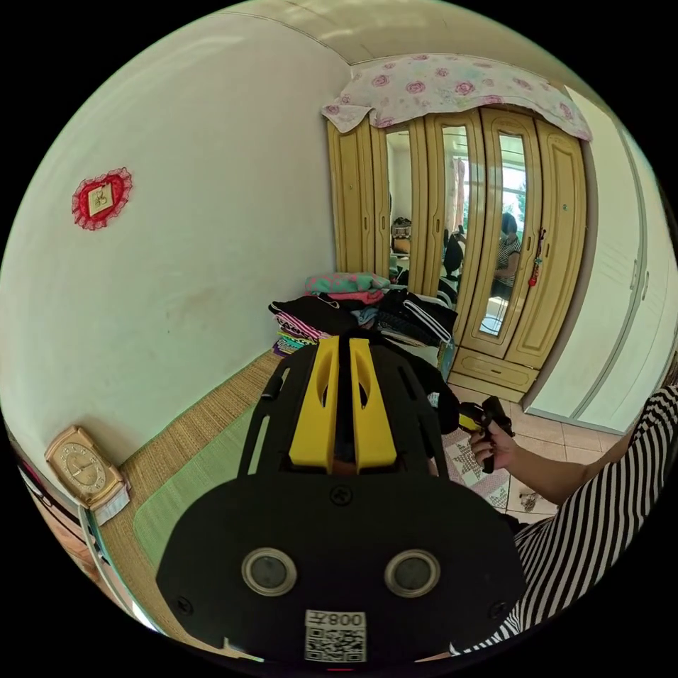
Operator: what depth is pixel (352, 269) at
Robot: approx. 1.64 m
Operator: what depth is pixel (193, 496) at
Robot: approx. 0.48 m
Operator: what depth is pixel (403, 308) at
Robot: approx. 1.28 m
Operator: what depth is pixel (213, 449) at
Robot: approx. 0.68 m
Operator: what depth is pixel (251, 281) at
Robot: approx. 1.08 m
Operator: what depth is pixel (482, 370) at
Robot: approx. 1.45 m
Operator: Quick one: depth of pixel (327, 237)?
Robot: approx. 1.52 m
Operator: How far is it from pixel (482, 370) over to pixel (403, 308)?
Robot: approx. 0.97 m
